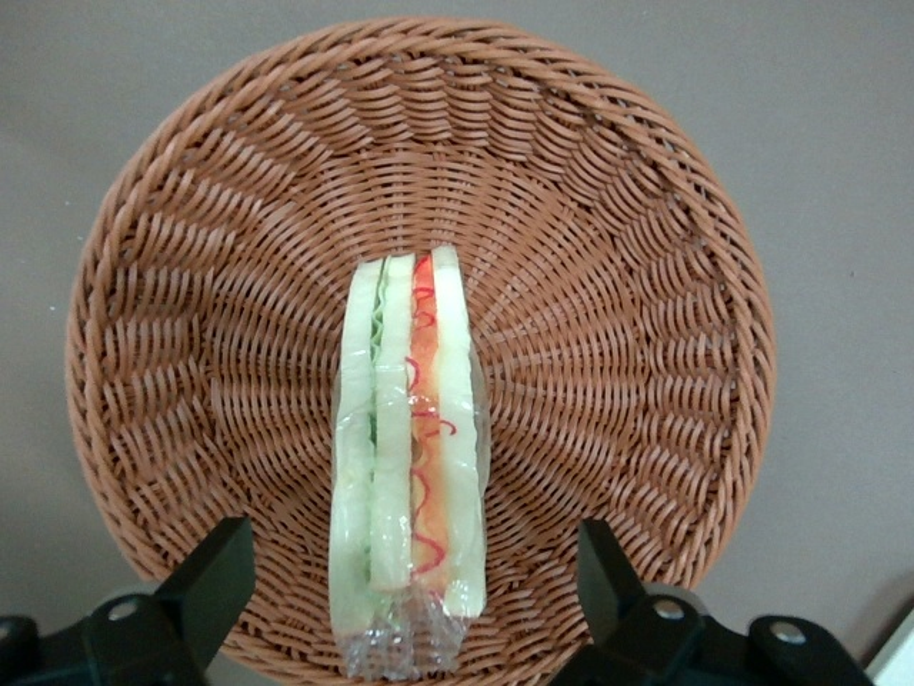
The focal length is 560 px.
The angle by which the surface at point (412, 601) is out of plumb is 70 degrees.
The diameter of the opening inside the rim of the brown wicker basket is 26.5 centimeters.
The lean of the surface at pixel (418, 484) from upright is 49 degrees.
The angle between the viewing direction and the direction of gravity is 7 degrees.
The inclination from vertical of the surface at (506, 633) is 31 degrees.
